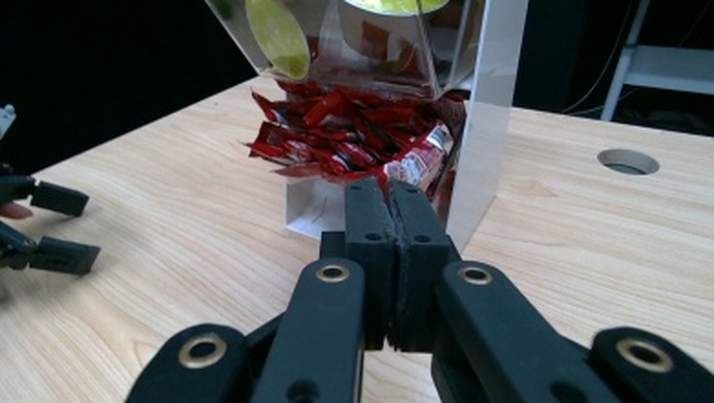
**The red sachets at pixel (355, 135) is how far from the camera? Measure in millimetres. Use a full sentence. Answer NOT_FOUND if you can't see it.**
The camera is 235 millimeters from the red sachets at pixel (355, 135).

**Give a pixel on the dispenser, and its distance along the optical axis in millimetres. Answer NOT_FOUND if you can't see it.**
(495, 90), 251 millimeters

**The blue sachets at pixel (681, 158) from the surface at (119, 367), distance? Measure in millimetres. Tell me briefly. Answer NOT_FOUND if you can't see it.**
NOT_FOUND

**Can you tell if the surface at (179, 358) is more than 80 millimeters away from the camera?**
no

